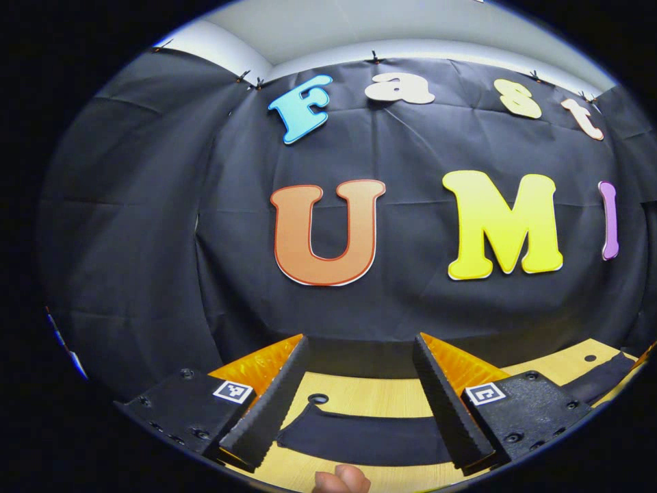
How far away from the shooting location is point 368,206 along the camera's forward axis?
54.5 cm

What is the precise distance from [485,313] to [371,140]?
2.070 feet

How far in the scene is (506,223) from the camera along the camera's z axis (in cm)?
43.1

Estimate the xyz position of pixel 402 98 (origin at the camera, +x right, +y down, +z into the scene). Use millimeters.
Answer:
(208, -554, 531)

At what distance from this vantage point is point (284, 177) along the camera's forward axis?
0.620 meters

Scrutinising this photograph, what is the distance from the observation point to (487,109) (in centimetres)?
45.9

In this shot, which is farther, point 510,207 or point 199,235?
point 199,235

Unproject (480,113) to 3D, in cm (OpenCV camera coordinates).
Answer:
(46.7, -51.6, 46.5)

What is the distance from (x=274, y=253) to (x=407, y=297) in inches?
15.18

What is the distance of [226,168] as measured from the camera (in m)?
0.676

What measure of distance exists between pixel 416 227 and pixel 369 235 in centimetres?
12.0

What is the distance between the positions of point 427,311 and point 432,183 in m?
0.384

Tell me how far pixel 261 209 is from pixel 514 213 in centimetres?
72.4

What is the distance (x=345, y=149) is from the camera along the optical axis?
574 mm

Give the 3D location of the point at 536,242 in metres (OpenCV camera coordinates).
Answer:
(0.551, -0.016, 0.393)

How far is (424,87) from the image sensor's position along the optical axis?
20.10 inches

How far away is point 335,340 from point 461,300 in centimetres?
36.2

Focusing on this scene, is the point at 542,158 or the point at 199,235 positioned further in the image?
the point at 199,235

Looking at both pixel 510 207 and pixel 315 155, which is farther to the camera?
pixel 315 155

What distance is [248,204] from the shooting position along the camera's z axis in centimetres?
64.1

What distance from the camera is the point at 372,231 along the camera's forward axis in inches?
21.29
